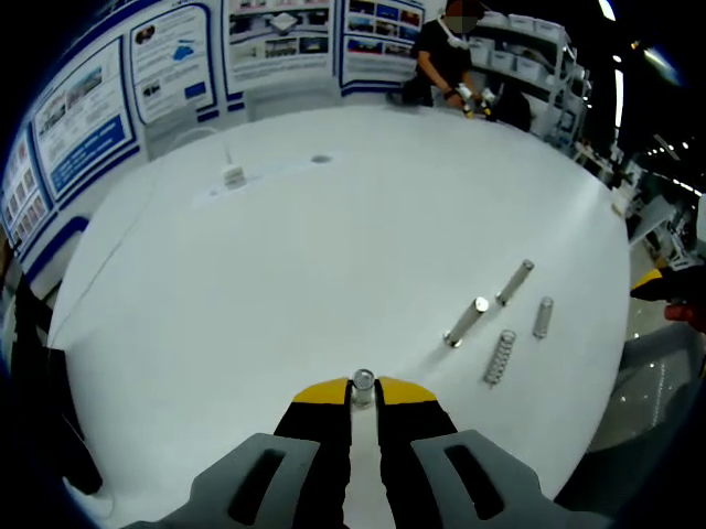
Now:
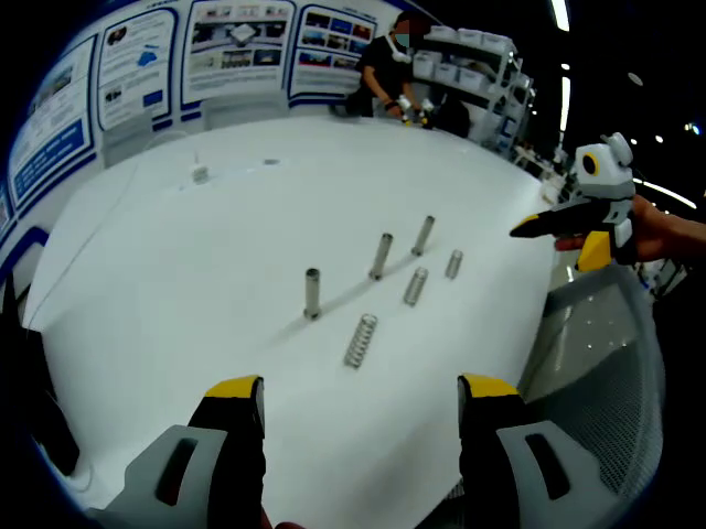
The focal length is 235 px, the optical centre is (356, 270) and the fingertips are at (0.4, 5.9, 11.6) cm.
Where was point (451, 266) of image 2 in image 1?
[541, 318]
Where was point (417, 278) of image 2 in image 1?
[503, 342]
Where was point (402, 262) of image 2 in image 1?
[484, 316]
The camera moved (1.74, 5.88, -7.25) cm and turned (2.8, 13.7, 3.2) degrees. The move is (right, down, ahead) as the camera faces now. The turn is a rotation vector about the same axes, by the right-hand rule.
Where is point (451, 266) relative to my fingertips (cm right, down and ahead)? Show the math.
Same point in image 1: (541, 318)
Lens distortion: too large to triangulate
Depth: about 29.3 cm
Right of the camera: about 12.5 cm
Down from the camera: about -0.5 cm
Offset = (right, down, depth) - fingertips = (12.5, -0.5, 29.3) - (0.4, 5.9, 11.6) = (12.1, -6.4, 17.7) cm
Would closing now pinch that exact spot? no
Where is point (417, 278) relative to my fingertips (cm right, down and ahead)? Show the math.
Same point in image 1: (503, 342)
Lens distortion: too large to triangulate
Depth: about 26.3 cm
Right of the camera: about 7.0 cm
Down from the camera: about 0.9 cm
Offset = (right, down, depth) - fingertips = (7.0, 0.9, 26.3) - (0.4, 5.9, 11.6) = (6.6, -5.0, 14.7) cm
Would closing now pinch that exact spot? no
